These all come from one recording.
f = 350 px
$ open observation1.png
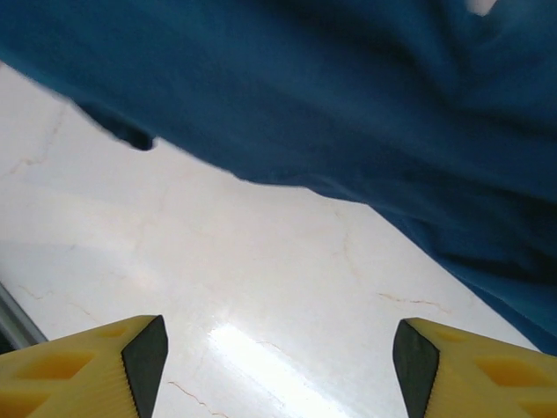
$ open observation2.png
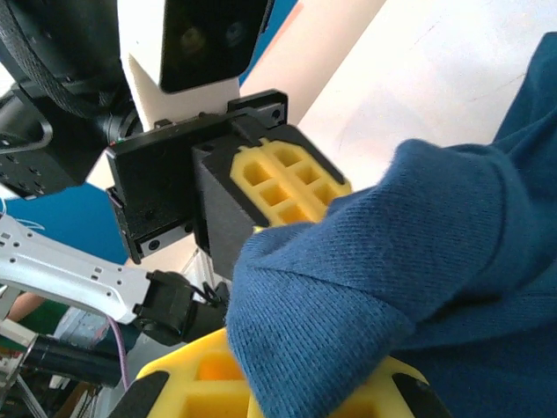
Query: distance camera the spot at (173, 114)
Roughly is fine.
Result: It's 15 centimetres away.
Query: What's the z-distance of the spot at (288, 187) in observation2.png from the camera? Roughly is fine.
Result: I'd say 13 centimetres.
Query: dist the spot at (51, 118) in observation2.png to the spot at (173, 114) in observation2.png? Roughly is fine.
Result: Just about 10 centimetres.
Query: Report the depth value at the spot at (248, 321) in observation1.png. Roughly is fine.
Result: It's about 26 centimetres away.
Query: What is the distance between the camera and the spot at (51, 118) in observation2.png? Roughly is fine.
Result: I'd say 20 centimetres.
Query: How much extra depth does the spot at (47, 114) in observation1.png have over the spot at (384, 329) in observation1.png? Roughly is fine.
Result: About 21 centimetres.
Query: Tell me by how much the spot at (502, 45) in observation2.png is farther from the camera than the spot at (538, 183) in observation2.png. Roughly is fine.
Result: I'd say 13 centimetres.
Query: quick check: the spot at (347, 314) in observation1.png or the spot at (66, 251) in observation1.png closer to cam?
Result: The nearer one is the spot at (347, 314) in observation1.png.
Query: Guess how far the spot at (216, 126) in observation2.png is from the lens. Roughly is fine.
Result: I'd estimate 15 centimetres.
